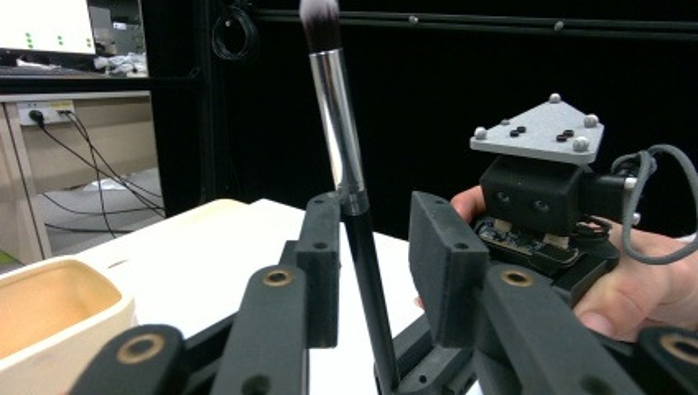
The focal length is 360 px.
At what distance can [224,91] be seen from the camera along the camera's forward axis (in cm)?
133.3

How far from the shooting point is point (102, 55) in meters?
1.634

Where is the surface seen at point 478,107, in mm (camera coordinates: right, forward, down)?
(353, 976, -247)

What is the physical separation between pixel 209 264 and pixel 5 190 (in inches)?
53.51

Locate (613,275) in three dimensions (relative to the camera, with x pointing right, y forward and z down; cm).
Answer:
(12.1, 16.3, 3.6)

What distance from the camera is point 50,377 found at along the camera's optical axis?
17.2 cm

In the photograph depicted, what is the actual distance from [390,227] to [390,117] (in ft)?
1.204

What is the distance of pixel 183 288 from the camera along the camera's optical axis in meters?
0.390

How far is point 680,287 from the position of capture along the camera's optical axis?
0.166 m

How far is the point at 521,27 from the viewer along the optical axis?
855mm

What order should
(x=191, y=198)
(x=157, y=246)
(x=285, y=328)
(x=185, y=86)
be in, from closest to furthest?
(x=285, y=328), (x=157, y=246), (x=185, y=86), (x=191, y=198)

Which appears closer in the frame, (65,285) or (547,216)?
(547,216)

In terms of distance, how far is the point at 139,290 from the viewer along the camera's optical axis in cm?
38.0

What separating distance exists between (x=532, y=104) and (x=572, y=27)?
188 mm

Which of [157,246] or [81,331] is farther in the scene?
[157,246]

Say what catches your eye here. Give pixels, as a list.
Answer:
- makeup brush (339,157)

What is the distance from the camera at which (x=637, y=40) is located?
77.3 centimetres

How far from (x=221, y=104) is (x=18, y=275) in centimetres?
121.3
